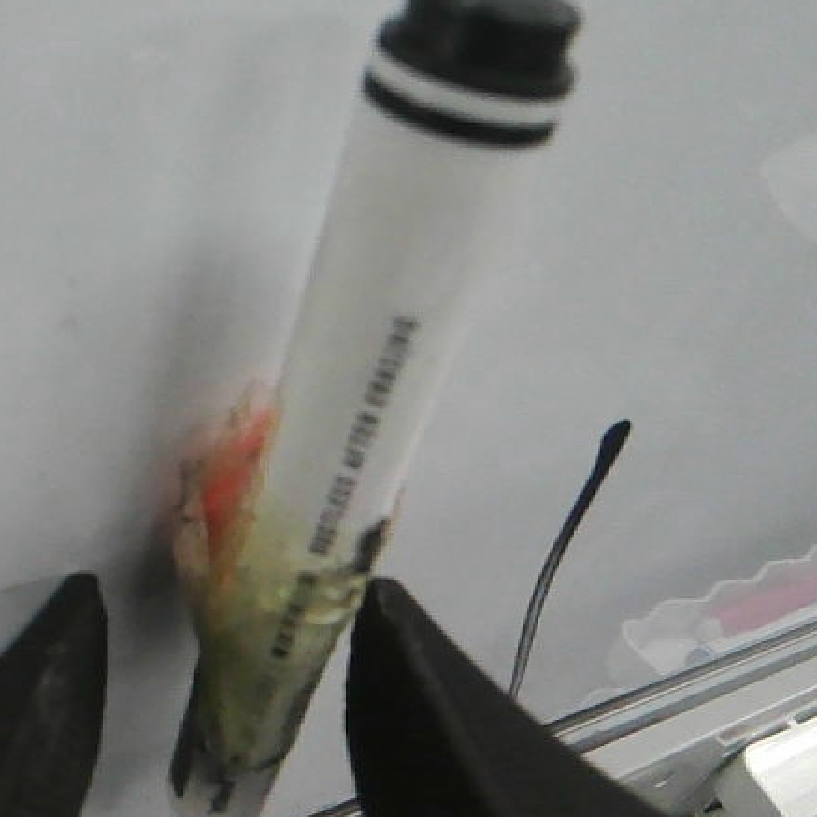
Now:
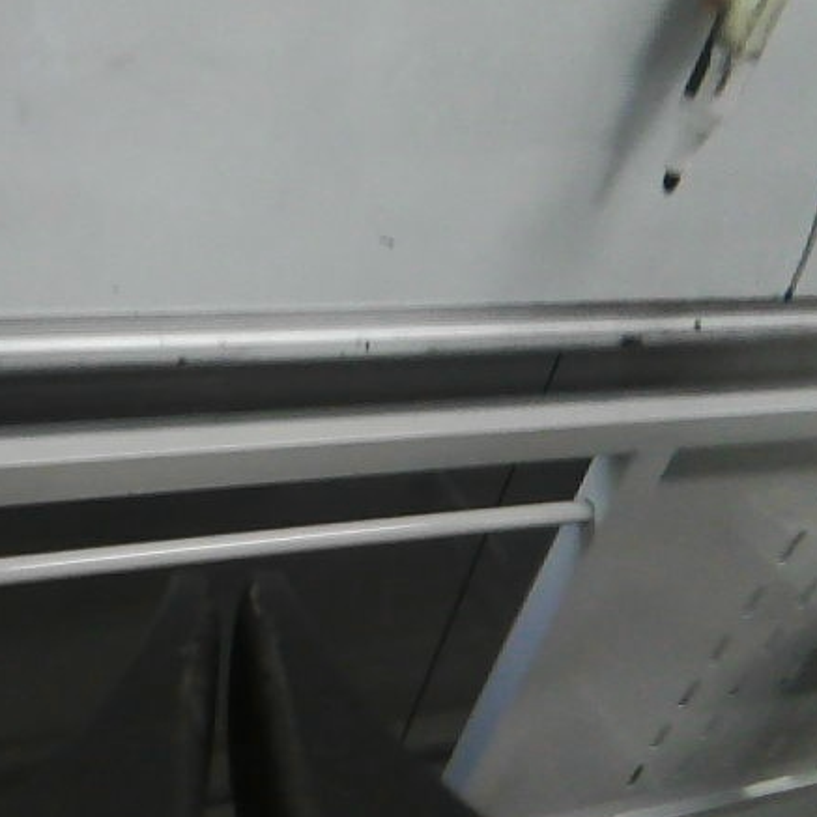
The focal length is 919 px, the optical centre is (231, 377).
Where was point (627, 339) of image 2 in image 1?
out of view
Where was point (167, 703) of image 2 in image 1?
on the gripper
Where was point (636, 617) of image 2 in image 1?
out of view
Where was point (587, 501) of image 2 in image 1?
out of view
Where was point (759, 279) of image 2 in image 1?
hidden
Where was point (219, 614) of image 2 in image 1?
on the gripper
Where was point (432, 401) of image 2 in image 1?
out of view
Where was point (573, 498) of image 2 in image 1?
out of view
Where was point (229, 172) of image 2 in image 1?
out of view
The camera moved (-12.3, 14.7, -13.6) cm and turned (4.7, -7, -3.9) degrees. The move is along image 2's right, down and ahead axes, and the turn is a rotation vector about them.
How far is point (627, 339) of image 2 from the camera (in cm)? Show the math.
Same point in image 1: out of view, so can't triangulate
Depth by eye ≈ 33.8 cm
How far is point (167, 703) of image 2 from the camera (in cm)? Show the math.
Same point in image 1: it moves with the camera, so can't triangulate
Depth by eye ≈ 8.2 cm
